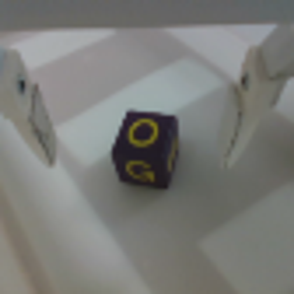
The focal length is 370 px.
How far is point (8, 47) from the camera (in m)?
0.368
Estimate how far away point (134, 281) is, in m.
0.212
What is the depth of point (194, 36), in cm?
35.9
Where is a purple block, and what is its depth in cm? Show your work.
Location: (148, 152)
Endpoints: (145, 113), (145, 183)
Size in pixels = 183 − 113 = 70 px
True size ≈ 4.7 cm
Distance = focal length × true size ÷ size in pixels = 370 × 4.7 ÷ 70 = 24.8 cm
